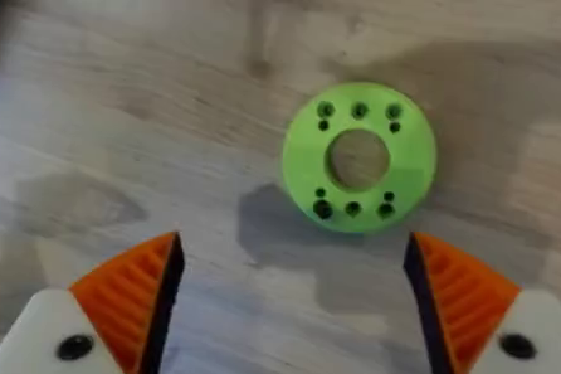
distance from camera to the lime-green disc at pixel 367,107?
25.7 centimetres

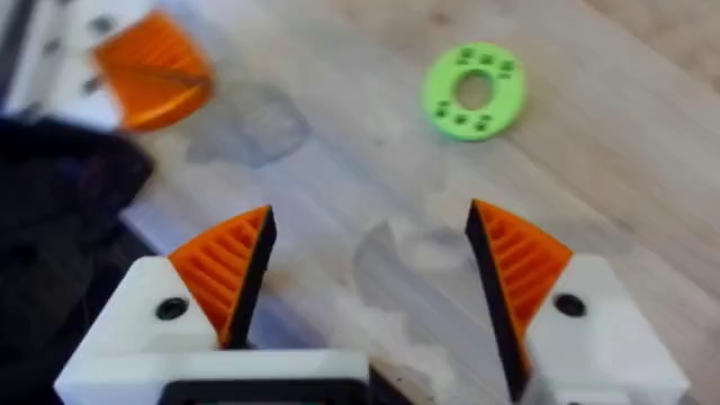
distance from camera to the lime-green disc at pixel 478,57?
37.2 centimetres

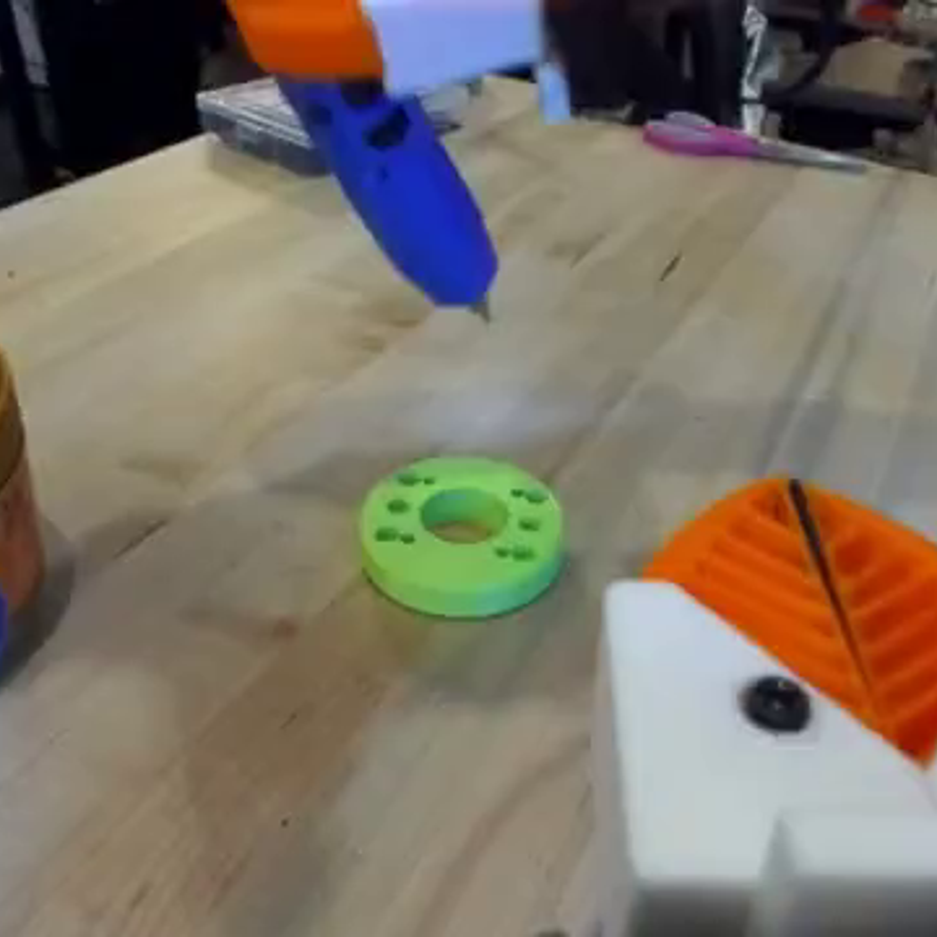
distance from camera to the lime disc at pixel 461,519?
42.9 centimetres

